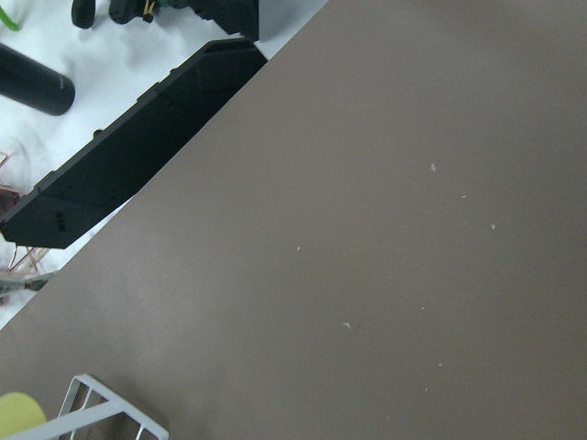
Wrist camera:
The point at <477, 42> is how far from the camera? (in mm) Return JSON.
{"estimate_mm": 383}
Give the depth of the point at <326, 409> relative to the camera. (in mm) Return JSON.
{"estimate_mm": 390}
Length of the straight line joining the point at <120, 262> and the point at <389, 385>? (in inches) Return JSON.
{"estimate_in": 12.6}
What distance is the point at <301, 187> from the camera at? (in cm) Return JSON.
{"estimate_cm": 42.4}
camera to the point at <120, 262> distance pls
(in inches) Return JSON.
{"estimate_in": 19.2}
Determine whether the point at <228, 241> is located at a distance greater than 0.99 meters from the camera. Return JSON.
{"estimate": false}
